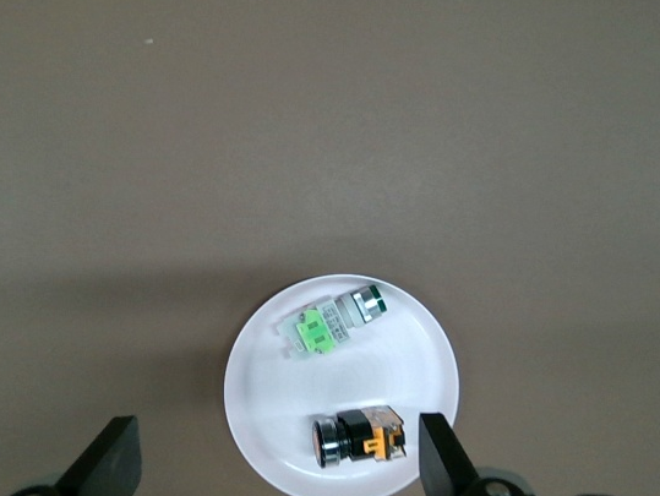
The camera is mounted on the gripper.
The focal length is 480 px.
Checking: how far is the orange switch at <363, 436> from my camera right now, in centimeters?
That's 35.3 cm.
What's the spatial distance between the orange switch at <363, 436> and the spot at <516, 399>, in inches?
~5.5 in
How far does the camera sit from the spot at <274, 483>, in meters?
I'd say 0.369 m.
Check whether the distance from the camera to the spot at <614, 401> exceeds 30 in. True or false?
False
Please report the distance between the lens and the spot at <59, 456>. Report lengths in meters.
Depth: 0.372 m.
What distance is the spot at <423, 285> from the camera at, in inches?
I'd estimate 15.4 in.
